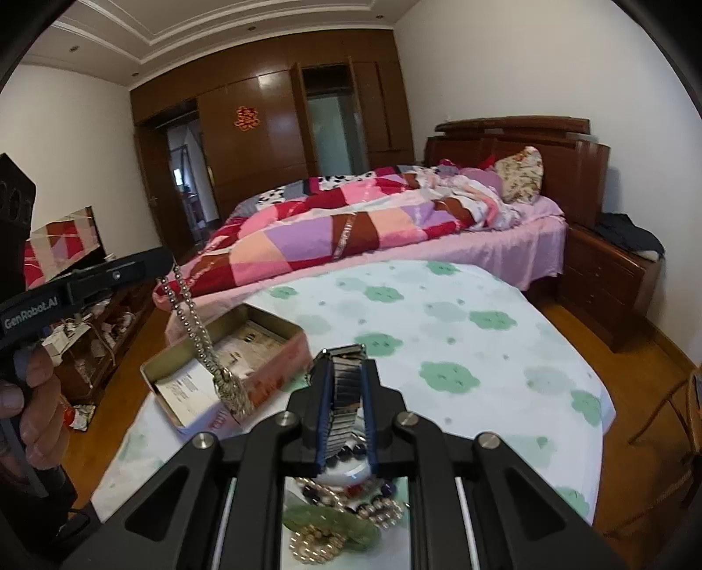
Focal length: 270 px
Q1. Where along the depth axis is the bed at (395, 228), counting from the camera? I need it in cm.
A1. 102 cm.

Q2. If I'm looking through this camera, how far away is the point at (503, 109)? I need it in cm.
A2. 142 cm.

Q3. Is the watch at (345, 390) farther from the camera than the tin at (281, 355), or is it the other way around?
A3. The tin.

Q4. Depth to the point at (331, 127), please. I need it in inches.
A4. 137 in.

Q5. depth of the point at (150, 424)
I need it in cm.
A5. 26 cm.

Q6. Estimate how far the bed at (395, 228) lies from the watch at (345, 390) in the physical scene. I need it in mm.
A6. 983 mm.

